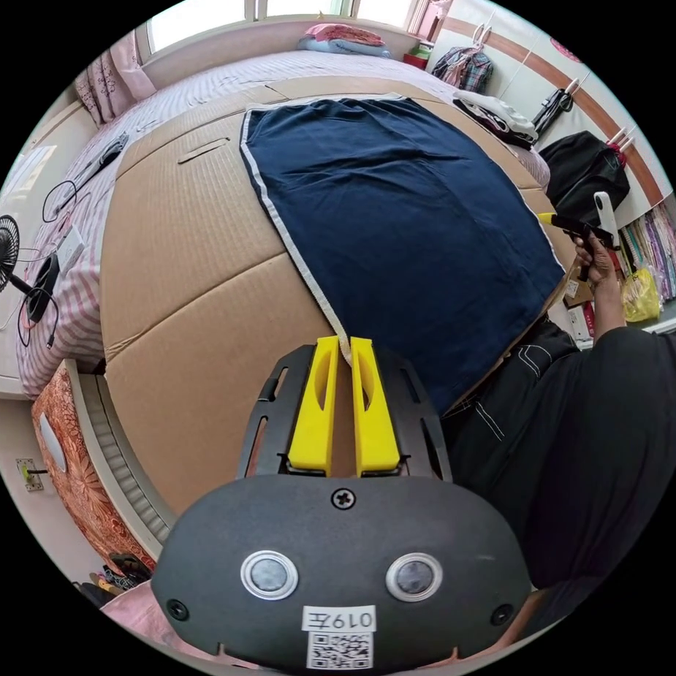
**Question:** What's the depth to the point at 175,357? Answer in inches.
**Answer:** I'd say 9.8 in.

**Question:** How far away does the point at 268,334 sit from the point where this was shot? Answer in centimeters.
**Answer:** 27.1 cm or so.

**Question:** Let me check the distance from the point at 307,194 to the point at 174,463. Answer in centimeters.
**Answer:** Best guess: 49.8 cm.

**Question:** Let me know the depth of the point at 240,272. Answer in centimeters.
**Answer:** About 28.2 cm from the camera.

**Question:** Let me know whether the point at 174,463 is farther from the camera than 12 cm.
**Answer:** yes

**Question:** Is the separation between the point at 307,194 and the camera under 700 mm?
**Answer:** yes

